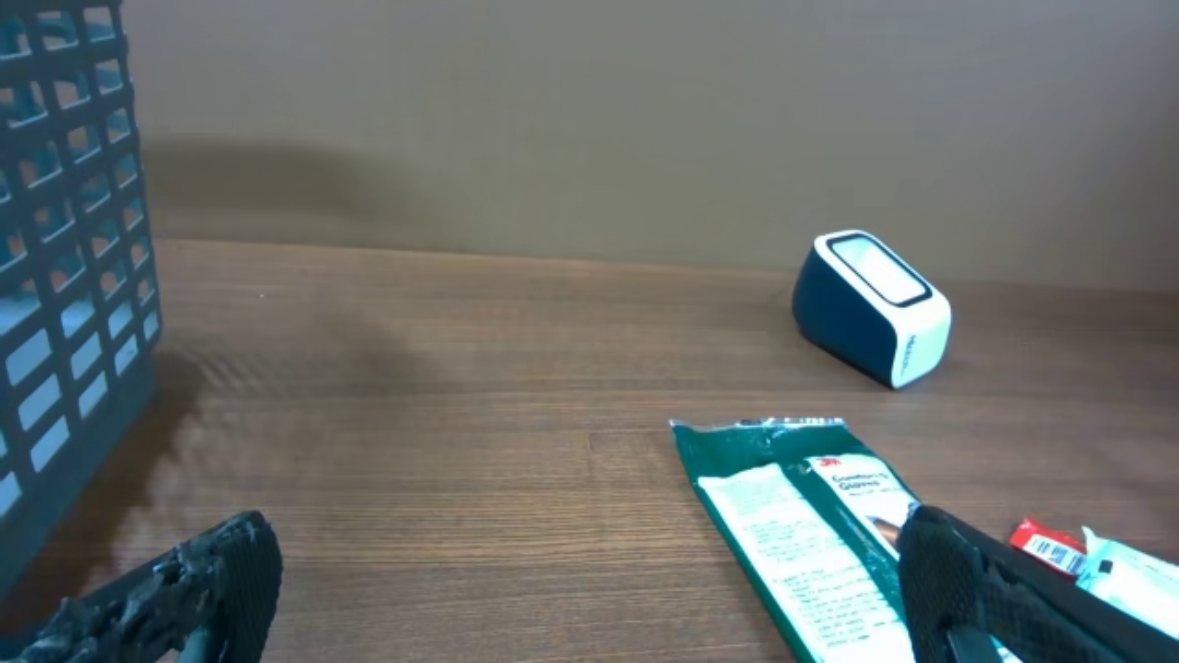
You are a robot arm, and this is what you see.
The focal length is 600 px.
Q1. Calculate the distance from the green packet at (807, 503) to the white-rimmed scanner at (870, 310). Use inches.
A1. The distance is about 7.9 in.

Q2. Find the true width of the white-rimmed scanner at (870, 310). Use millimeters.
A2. 135 mm wide.

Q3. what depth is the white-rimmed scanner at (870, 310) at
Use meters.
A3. 0.465 m from the camera.

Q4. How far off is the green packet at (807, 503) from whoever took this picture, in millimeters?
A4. Roughly 330 mm from the viewpoint.

